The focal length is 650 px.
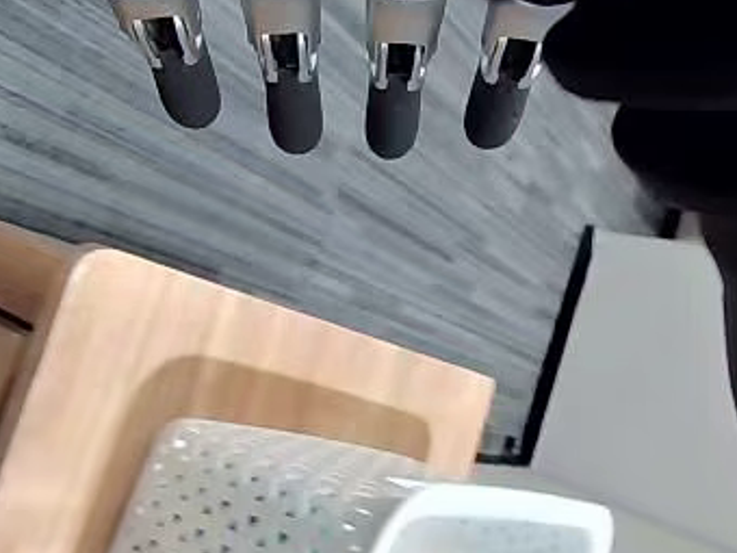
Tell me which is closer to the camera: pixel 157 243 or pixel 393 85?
pixel 393 85

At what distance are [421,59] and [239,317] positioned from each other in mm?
220

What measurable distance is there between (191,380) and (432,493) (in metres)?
0.132

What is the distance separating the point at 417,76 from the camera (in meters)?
0.159

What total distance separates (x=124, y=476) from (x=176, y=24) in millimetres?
247

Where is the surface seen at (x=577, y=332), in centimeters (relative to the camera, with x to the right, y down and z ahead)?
(50.7, 13.6, 156.3)

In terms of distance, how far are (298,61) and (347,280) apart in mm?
884

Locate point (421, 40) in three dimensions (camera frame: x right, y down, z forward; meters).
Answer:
(0.012, -0.053, 0.144)

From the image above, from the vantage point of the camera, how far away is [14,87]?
67.0cm

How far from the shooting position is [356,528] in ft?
0.837

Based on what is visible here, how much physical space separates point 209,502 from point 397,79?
21.9 cm

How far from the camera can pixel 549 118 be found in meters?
1.315

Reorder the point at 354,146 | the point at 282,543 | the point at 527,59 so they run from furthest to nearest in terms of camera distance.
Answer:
the point at 354,146 → the point at 282,543 → the point at 527,59

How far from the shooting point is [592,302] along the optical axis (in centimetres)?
156.8

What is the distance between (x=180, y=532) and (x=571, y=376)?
1356mm

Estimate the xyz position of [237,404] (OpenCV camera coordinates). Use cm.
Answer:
(-6.7, 6.6, 35.3)

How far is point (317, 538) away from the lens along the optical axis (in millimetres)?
264

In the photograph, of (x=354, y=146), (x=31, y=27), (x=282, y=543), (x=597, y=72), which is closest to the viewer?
(x=597, y=72)

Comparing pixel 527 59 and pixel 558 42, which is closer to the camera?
pixel 558 42

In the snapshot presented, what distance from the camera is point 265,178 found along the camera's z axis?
894 mm

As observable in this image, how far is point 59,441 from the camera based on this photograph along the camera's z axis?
0.302 metres

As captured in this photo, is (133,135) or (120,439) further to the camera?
(133,135)

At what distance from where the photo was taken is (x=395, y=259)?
3.606ft
